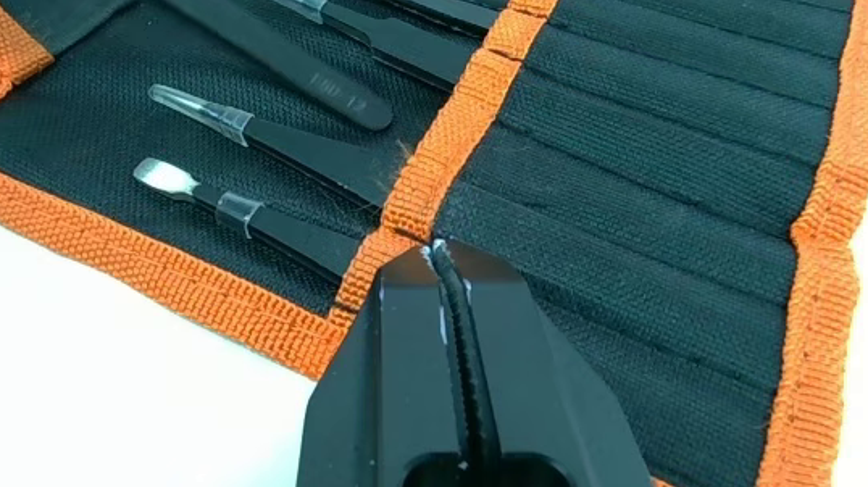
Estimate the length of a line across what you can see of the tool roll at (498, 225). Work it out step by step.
Physical size ≈ 15.1 cm
Endpoints: (8, 225), (855, 225)
Apparent size = 855 − 8 = 847 px
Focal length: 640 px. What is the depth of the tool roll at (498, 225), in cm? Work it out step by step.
Distance = focal length × physical size / apparent size = 640 × 15.1 / 847 = 11.4 cm
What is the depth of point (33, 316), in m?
0.11
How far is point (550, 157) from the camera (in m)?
0.12
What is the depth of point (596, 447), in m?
0.06
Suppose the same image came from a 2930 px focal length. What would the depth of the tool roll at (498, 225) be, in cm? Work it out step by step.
Distance = focal length × physical size / apparent size = 2930 × 15.1 / 847 = 52.2 cm
